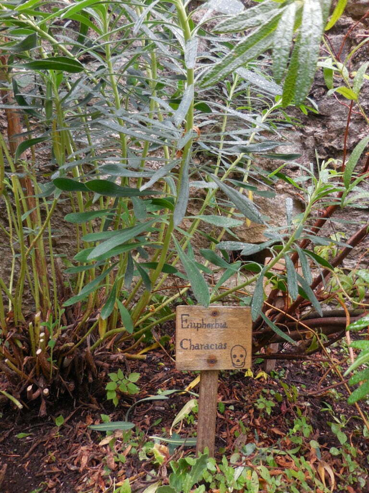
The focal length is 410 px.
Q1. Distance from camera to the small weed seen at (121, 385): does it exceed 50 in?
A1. No.

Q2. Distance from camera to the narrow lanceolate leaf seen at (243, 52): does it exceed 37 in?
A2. No.

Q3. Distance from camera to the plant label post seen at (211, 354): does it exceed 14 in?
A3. Yes.

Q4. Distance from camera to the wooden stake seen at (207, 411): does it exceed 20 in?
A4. Yes.

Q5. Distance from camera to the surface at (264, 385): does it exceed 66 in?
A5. No.

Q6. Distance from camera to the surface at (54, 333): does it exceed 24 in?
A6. Yes.

